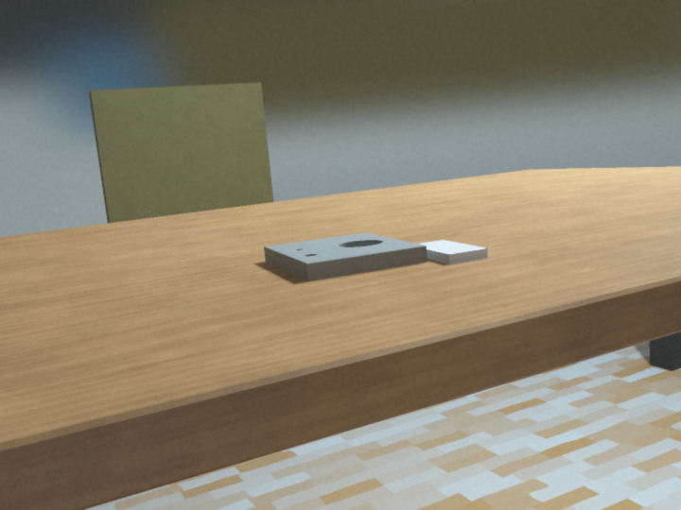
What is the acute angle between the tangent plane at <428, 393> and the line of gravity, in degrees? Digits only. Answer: 0
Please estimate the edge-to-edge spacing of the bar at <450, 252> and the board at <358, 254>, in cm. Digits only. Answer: 0.7
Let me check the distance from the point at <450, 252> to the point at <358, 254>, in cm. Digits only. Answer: 6.1
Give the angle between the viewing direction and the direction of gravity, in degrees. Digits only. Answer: 81
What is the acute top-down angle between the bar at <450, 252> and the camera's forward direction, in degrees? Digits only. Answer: 20
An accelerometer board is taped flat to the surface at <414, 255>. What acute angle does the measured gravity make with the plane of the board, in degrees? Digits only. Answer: 0
